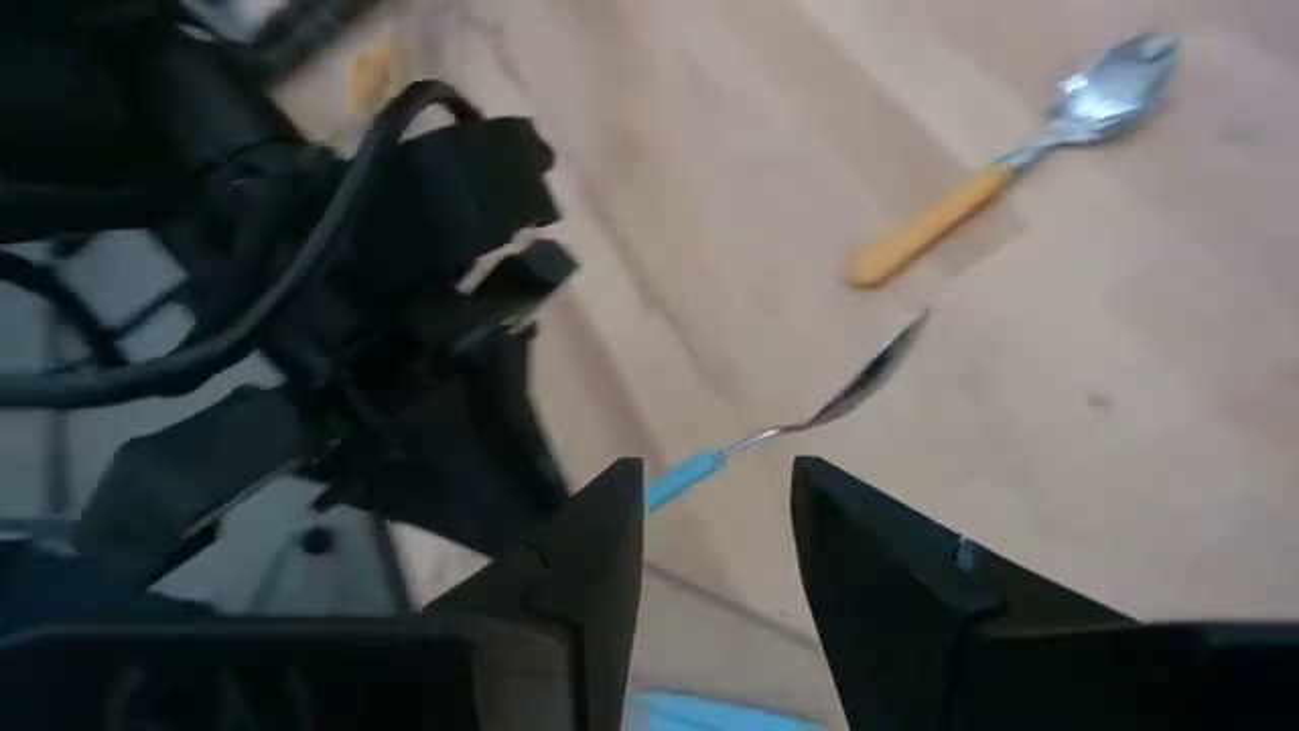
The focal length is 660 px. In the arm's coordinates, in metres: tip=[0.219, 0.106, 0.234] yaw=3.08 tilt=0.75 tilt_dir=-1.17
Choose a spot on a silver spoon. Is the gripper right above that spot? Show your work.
Silver spoon: pixel (1111, 94)
Where the gripper would land: (865, 544)
Gap right in the picture ~ 0.143 m
Gap up in the picture ~ 0.221 m
Picture right, in the arm's axes = (cos(yaw), sin(yaw)) = (cos(3.08), sin(3.08)) = (-0.998, 0.062)
Picture up, in the arm's axes = (-sin(yaw), cos(yaw)) = (-0.062, -0.998)
Move = gap right * picture right + gap up * picture up = 0.143 * (-0.998, 0.062) + 0.221 * (-0.062, -0.998) = (-0.156, -0.212) m
Goal = tip + move = (0.219, 0.106) + (-0.156, -0.212) = (0.063, -0.106) m
Length of the move = sqrt((-0.156)**2 + (-0.212)**2) = 0.263 m
Lined up (within 0.02 m)? 0.263 >= 0.02, so no
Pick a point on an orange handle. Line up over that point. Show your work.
Orange handle: pixel (881, 260)
Where the gripper would land: (865, 544)
Gap right in the picture ~ 0.023 m
Gap up in the picture ~ 0.154 m
Picture right, in the arm's axes = (cos(yaw), sin(yaw)) = (cos(3.08), sin(3.08)) = (-0.998, 0.062)
Picture up, in the arm's axes = (-sin(yaw), cos(yaw)) = (-0.062, -0.998)
Move = gap right * picture right + gap up * picture up = 0.023 * (-0.998, 0.062) + 0.154 * (-0.062, -0.998) = (-0.033, -0.152) m
Goal = tip + move = (0.219, 0.106) + (-0.033, -0.152) = (0.186, -0.046) m
Length of the move = sqrt((-0.033)**2 + (-0.152)**2) = 0.156 m
Lined up already (within 0.02 m)? 0.156 >= 0.02, so no
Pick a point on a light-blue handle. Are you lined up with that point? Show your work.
Light-blue handle: pixel (693, 470)
Where the gripper would land: (865, 544)
Gap right in the picture ~ -0.091 m
Gap up in the picture ~ 0.042 m
Picture right, in the arm's axes = (cos(yaw), sin(yaw)) = (cos(3.08), sin(3.08)) = (-0.998, 0.062)
Picture up, in the arm's axes = (-sin(yaw), cos(yaw)) = (-0.062, -0.998)
Move = gap right * picture right + gap up * picture up = -0.091 * (-0.998, 0.062) + 0.042 * (-0.062, -0.998) = (0.088, -0.048) m
Goal = tip + move = (0.219, 0.106) + (0.088, -0.048) = (0.307, 0.058) m
Length of the move = sqrt(0.088**2 + (-0.048)**2) = 0.100 m
Lined up (within 0.02 m)? 0.100 >= 0.02, so no
